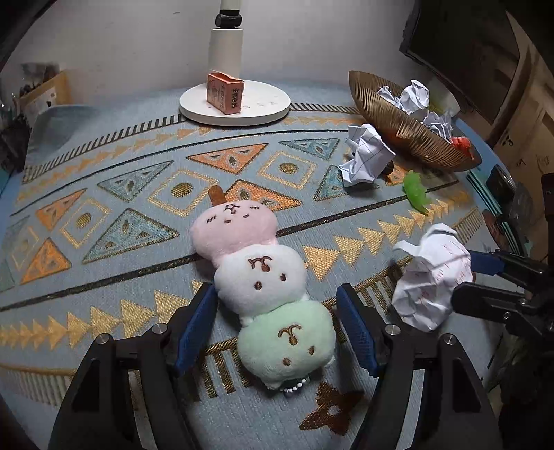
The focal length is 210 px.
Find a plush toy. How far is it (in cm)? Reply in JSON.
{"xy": [256, 278], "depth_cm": 9.9}
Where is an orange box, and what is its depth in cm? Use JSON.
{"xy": [225, 89], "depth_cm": 18.8}
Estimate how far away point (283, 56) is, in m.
0.30
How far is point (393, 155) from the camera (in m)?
0.16
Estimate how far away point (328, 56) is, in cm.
31.7
